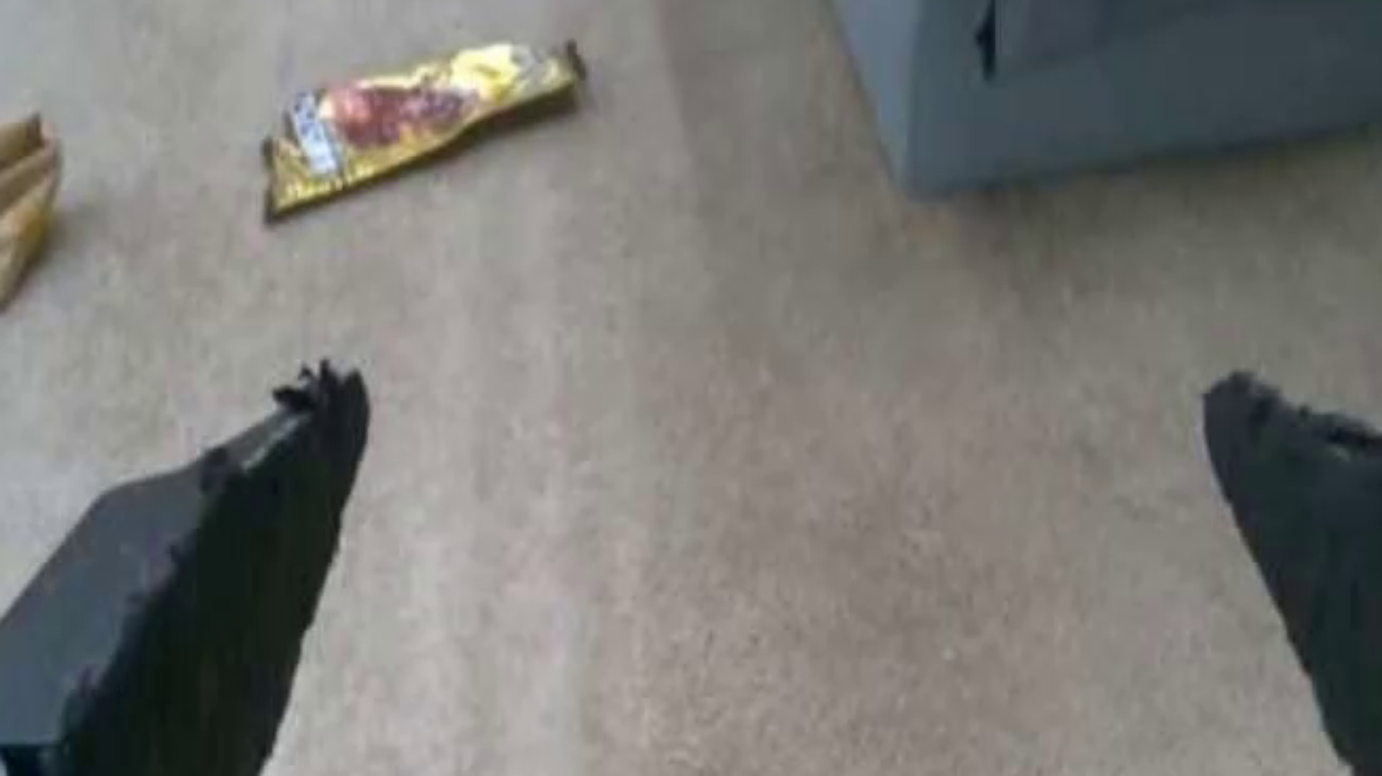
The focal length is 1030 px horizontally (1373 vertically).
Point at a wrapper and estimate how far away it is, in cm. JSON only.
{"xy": [419, 121], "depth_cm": 64.1}
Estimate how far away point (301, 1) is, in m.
0.748
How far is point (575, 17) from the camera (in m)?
0.715
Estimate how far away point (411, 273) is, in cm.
58.7
